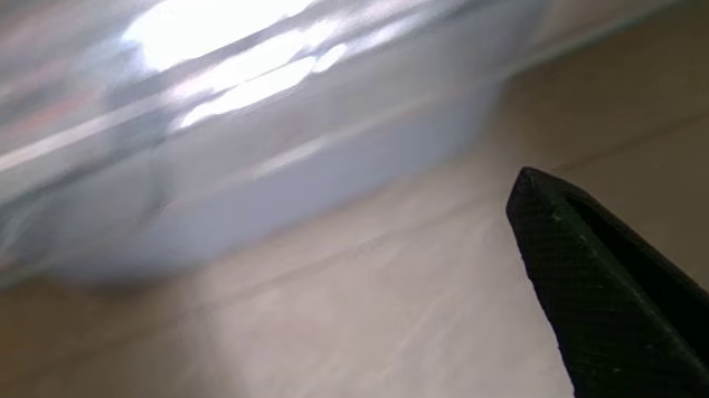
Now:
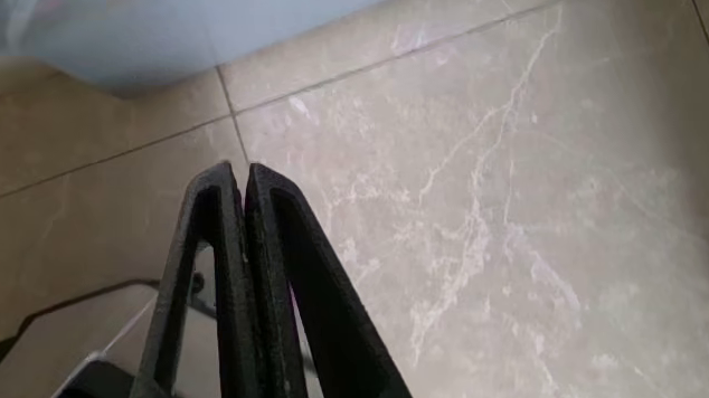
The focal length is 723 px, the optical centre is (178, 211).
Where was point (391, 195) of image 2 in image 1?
[355, 378]
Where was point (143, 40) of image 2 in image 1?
[123, 246]
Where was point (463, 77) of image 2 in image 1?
[410, 269]
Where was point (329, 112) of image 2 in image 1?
[294, 302]
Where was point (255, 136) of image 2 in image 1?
[229, 327]
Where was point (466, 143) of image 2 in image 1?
[419, 329]
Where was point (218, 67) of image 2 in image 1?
[192, 266]
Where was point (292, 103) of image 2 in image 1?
[261, 295]
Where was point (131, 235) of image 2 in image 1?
out of view
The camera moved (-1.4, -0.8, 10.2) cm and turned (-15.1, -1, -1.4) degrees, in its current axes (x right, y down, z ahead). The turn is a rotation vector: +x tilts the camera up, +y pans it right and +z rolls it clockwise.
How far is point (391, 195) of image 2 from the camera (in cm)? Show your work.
In image 1: (355, 378)
Lens distortion: small
Without the rotation = (355, 378) rotated by (15.1, 1, 1.4) degrees = (362, 189)
Disparity in x = 362 − 391 = -29 px
Pixels from centre = 362 − 178 = 184 px
Depth = (focal length × move right − pixels from centre × move ahead) ÷ disparity = (723 × (-1.4) − 184 × 10.2) ÷ (-29) = (-1012.2 − 1876.8) ÷ (-29) = -2889 ÷ (-29) = 99.6 cm
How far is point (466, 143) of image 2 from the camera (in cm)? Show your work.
In image 1: (419, 329)
Lens distortion: small
Without the rotation = (419, 329) rotated by (15.1, 1, 1.4) degrees = (430, 143)
Disparity in x = 430 − 466 = -36 px
Pixels from centre = 430 − 178 = 252 px
Depth = (focal length × move right − pixels from centre × move ahead) ÷ disparity = (723 × (-1.4) − 252 × 10.2) ÷ (-36) = (-1012.2 − 2570.4) ÷ (-36) = -3582.6 ÷ (-36) = 99.5 cm
